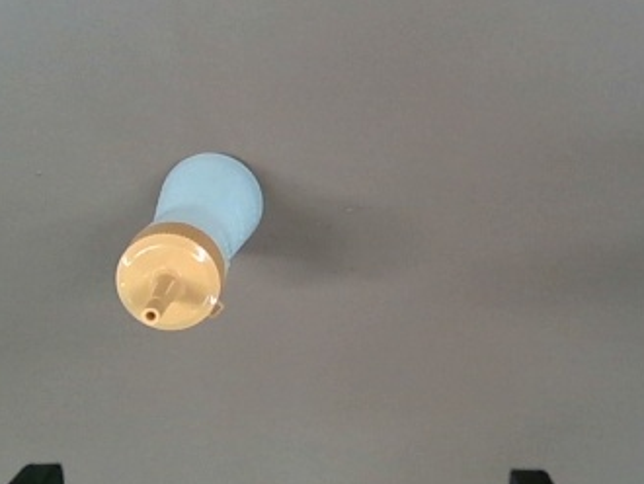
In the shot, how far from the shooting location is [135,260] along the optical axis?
37.4 centimetres

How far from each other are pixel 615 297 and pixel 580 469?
0.145 m

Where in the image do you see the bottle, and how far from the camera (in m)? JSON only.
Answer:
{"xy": [196, 248], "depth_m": 0.373}

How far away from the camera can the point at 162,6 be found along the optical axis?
0.491m

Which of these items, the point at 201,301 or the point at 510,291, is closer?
the point at 201,301

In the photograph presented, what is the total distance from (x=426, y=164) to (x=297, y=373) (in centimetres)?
18.6

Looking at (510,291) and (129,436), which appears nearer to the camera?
(510,291)

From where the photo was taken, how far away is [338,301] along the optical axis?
552 millimetres

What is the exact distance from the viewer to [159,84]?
507mm

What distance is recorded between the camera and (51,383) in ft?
1.928

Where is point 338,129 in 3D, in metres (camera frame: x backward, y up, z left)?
(-0.511, 0.076, -0.011)

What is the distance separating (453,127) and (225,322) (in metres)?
0.218

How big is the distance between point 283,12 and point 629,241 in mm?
286

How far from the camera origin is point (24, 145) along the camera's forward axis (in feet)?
1.729

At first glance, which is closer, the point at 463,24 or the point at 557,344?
the point at 463,24

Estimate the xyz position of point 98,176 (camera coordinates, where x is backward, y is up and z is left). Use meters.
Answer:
(-0.531, 0.046, 0.156)

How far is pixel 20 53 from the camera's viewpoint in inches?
19.93

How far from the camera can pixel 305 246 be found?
54.0 centimetres
